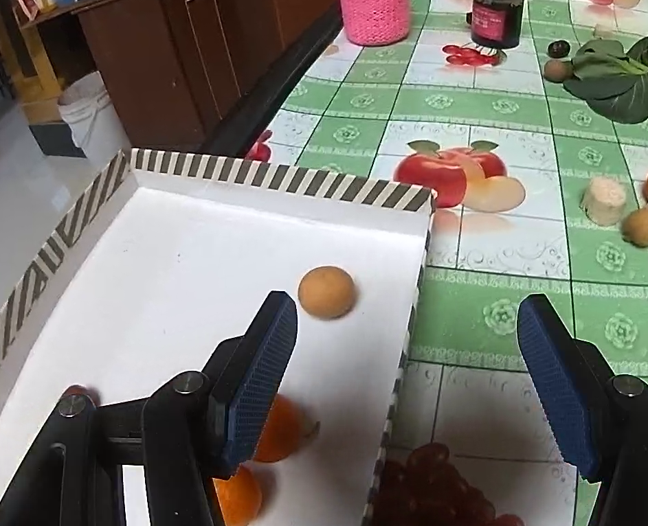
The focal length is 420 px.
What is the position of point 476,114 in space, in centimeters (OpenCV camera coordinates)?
(12.4, -12.2, 31.7)

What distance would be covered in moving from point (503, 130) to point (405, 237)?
0.465 ft

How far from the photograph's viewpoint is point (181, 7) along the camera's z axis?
1134 millimetres

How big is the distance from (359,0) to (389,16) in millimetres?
38

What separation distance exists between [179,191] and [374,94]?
7.69 inches

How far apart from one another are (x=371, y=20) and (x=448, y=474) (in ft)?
1.380

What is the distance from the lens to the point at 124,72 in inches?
52.65

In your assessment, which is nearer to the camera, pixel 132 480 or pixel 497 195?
pixel 132 480

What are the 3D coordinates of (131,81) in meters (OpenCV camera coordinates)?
(-0.748, -0.631, 1.363)

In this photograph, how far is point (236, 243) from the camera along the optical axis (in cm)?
25.8

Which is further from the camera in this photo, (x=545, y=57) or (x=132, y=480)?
(x=545, y=57)

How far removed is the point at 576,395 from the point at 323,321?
0.154 m

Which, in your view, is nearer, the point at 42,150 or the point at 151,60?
the point at 151,60

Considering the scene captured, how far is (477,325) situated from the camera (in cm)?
20.9

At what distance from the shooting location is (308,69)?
40.1cm

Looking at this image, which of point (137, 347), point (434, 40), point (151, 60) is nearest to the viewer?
point (137, 347)

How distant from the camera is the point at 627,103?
0.932 feet

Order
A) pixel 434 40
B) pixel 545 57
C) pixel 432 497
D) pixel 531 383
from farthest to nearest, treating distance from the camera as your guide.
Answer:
pixel 434 40, pixel 545 57, pixel 531 383, pixel 432 497

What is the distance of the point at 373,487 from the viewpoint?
5.32 inches

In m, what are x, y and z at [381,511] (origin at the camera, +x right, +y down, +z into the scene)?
(0.019, 0.110, 0.162)

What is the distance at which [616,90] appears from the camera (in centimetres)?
28.7

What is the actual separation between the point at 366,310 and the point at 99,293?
0.169 m

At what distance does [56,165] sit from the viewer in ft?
6.077
